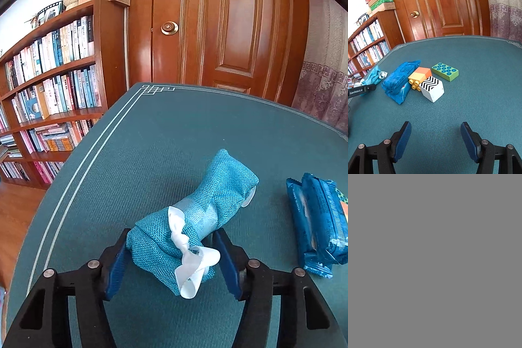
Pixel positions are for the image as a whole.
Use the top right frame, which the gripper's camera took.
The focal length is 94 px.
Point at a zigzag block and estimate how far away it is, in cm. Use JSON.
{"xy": [433, 88], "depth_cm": 15.0}
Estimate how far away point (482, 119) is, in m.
0.13
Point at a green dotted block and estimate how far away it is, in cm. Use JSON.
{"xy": [445, 71], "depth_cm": 19.6}
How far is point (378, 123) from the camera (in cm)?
16.2
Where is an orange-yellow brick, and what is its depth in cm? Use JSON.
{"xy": [420, 76], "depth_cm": 17.6}
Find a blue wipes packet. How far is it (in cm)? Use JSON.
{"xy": [400, 79], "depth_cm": 16.4}
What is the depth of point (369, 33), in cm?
63.0
